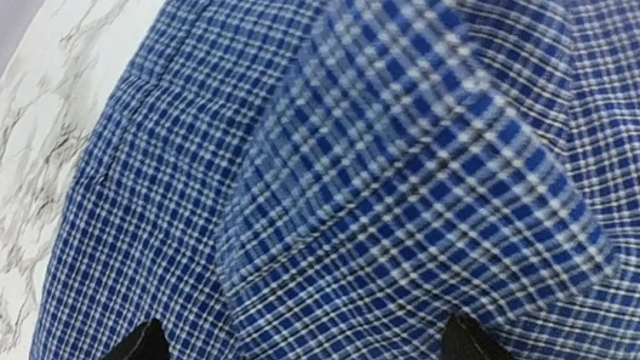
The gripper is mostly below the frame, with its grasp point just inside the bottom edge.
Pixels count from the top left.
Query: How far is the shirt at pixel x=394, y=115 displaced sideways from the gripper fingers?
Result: 17 mm to the right
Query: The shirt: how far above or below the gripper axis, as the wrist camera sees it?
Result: 58 mm up
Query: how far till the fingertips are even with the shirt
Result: 9 mm
